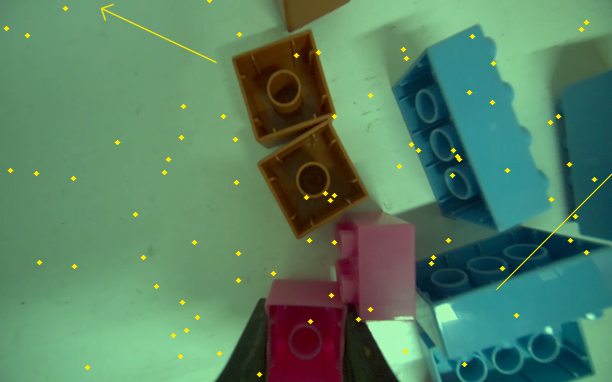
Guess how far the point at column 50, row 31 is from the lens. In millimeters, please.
107
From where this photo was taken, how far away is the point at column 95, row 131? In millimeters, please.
107
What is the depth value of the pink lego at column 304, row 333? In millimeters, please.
90
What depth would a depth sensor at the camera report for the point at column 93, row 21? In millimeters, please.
106
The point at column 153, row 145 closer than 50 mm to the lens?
Nope.
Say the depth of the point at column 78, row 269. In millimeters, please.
109
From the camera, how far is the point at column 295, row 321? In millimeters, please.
91
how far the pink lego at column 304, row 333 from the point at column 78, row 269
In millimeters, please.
118
